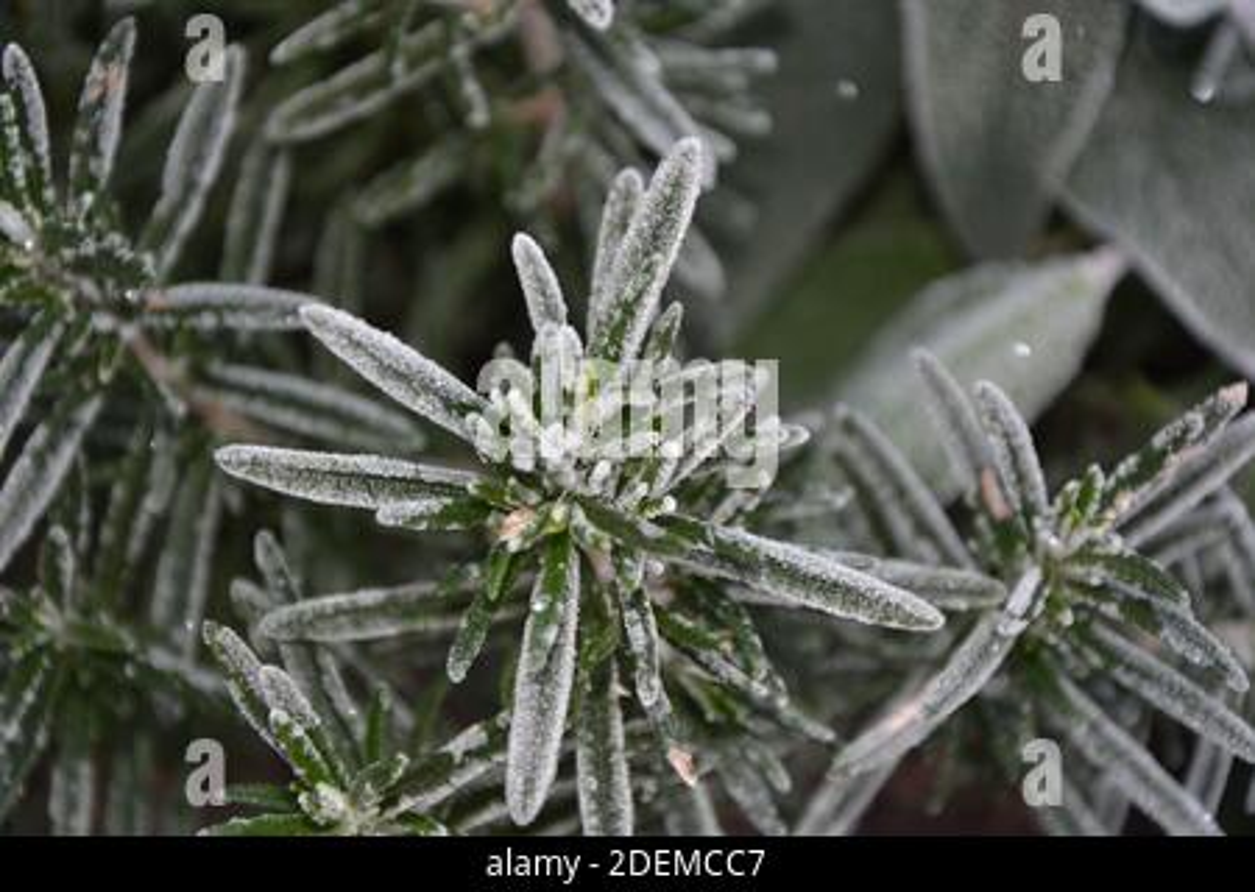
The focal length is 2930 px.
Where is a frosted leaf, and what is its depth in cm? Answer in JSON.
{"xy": [539, 712], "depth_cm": 24.9}
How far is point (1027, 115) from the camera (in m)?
0.32
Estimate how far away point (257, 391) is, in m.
0.30
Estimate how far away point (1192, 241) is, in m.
0.32
